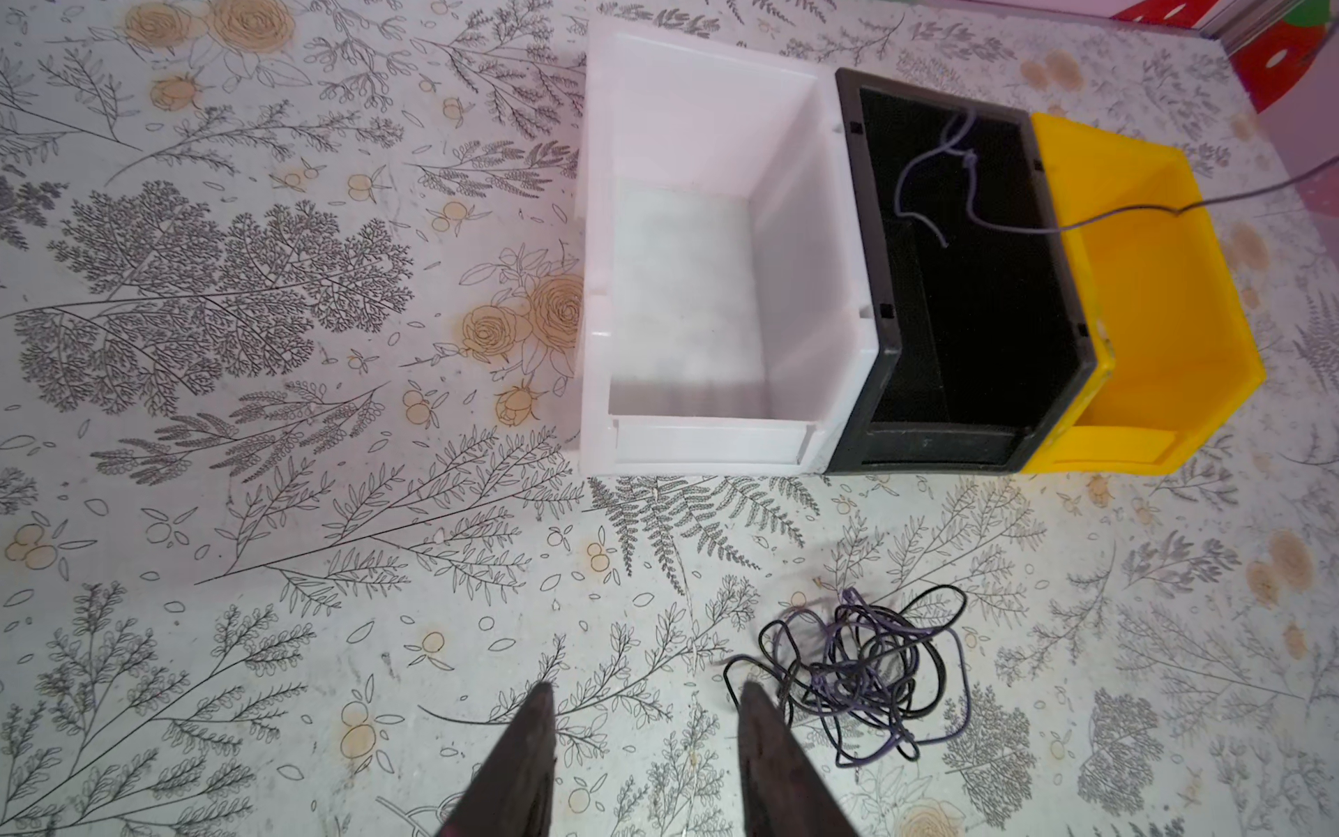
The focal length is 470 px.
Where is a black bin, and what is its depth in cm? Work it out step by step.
Position in the image: (1001, 325)
Opposite edges: (963, 472), (972, 100)
Apparent size = sqrt((972 - 963)^2 + (472 - 100)^2) = 372 px
Real size ≈ 18.1 cm
Depth = focal length * real size / apparent size = 470 * 18.1 / 372 = 22.9 cm
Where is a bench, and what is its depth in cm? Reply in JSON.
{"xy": [291, 506], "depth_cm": 20.0}
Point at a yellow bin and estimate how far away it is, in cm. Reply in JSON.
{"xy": [1159, 305], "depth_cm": 28.0}
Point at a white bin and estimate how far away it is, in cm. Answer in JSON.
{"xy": [725, 95], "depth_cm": 23.0}
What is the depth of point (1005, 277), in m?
0.251
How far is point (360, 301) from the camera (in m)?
0.226
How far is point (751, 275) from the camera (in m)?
0.276
